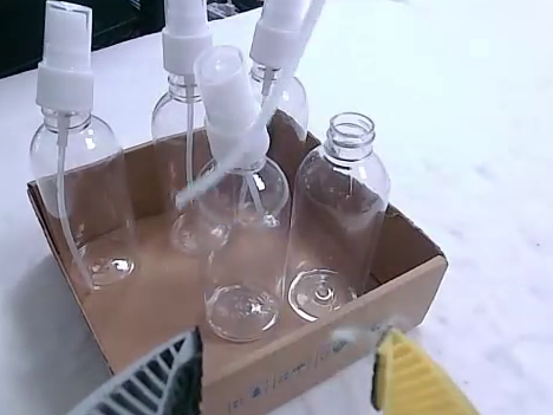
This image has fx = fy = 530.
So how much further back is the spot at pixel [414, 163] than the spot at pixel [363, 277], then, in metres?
about 0.124 m
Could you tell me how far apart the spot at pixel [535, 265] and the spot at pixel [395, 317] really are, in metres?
about 0.120 m
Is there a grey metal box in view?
no
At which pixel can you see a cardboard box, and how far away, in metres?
[399, 290], 0.248 m
